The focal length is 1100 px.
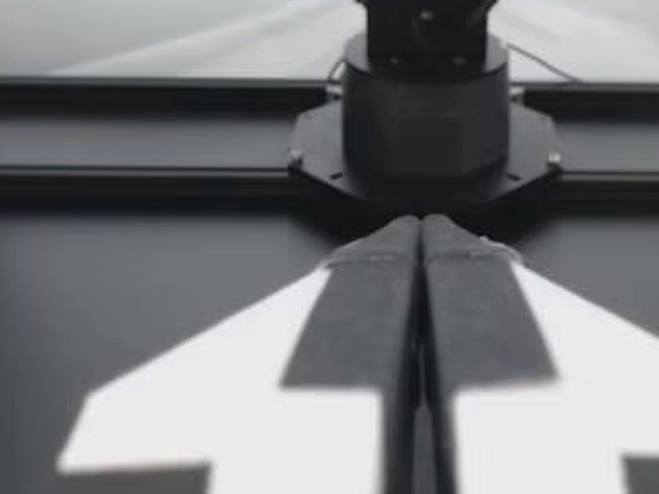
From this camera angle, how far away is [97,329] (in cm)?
67.0

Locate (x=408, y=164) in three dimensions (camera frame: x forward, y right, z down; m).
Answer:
(0.742, 0.053, -0.056)

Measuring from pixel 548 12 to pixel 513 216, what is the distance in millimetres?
268

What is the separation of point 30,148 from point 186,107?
13.3cm

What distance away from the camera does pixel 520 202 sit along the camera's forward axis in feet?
2.491

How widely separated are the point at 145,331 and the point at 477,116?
257mm

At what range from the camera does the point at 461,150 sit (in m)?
0.742

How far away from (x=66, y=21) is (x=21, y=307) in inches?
15.96

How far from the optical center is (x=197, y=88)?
3.058 ft

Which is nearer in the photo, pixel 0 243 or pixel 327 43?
pixel 0 243

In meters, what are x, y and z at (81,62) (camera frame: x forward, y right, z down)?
(1.035, -0.229, -0.171)

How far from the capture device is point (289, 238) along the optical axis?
750 millimetres

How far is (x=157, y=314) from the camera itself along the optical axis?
0.682 meters

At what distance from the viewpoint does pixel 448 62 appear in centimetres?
72.1

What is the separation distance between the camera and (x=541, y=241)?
0.729 metres

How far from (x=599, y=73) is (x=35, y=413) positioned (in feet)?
1.924

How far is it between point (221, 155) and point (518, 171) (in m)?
0.238

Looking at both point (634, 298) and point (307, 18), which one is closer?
point (634, 298)

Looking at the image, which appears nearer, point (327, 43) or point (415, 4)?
point (415, 4)

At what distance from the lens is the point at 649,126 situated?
0.874 m

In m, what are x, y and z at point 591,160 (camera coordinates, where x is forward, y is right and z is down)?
(0.824, 0.199, -0.066)
